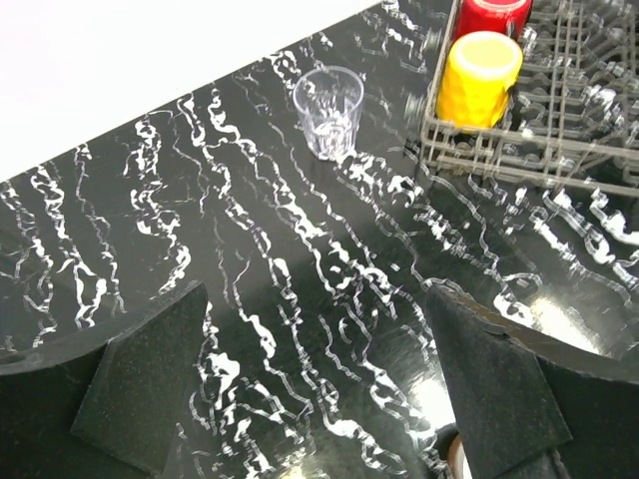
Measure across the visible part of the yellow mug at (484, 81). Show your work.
Real size: about 7.6 cm
Edges: (445, 69), (508, 89)
Apparent size = sqrt((508 - 445)^2 + (89 - 69)^2) = 66 px
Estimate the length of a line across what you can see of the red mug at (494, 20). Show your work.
Real size: about 8.6 cm
Edges: (457, 20), (526, 20)
Apparent size = 526 - 457 = 69 px
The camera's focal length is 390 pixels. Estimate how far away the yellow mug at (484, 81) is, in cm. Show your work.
Depth = focal length * real size / apparent size = 390 * 7.6 / 66 = 44.9 cm
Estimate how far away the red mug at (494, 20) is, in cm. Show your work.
Depth = focal length * real size / apparent size = 390 * 8.6 / 69 = 48.6 cm
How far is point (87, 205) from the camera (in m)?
0.53
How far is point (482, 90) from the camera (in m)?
0.45
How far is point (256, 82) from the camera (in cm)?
60.2
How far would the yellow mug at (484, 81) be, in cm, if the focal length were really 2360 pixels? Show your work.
Depth = focal length * real size / apparent size = 2360 * 7.6 / 66 = 271.8 cm
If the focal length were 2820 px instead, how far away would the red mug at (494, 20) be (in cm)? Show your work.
Depth = focal length * real size / apparent size = 2820 * 8.6 / 69 = 351.5 cm
